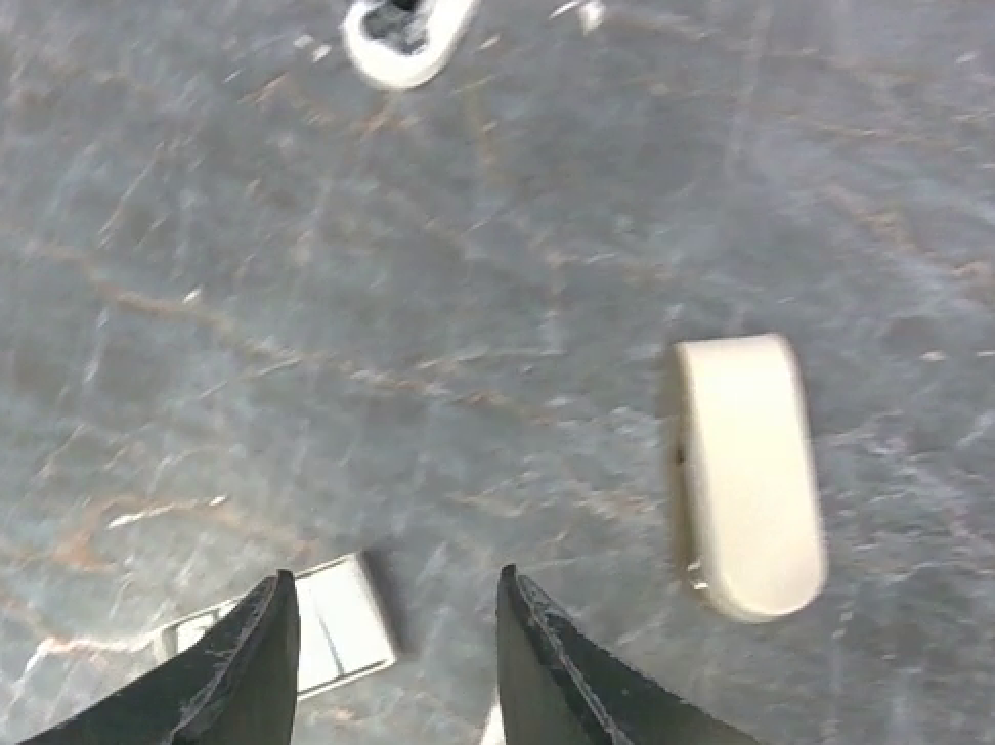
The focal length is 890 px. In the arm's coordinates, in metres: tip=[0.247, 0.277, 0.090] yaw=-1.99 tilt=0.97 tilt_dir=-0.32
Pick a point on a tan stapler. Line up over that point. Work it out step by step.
Tan stapler: pixel (750, 533)
Spot straight below the gripper: (442, 581)
Error right in the picture ~ 0.068 m
Error up in the picture ~ 0.010 m
Picture right, in the arm's axes = (cos(yaw), sin(yaw)) = (cos(-1.99), sin(-1.99)) = (-0.407, -0.913)
Picture up, in the arm's axes = (-sin(yaw), cos(yaw)) = (0.913, -0.407)
Move = error right * picture right + error up * picture up = 0.068 * (-0.407, -0.913) + 0.010 * (0.913, -0.407) = (-0.019, -0.066) m
New position = tip + move = (0.247, 0.277) + (-0.019, -0.066) = (0.228, 0.211) m
Length of the move = sqrt((-0.019)**2 + (-0.066)**2) = 0.069 m
Lined up to begin with (within 0.02 m)? 0.069 >= 0.02, so no
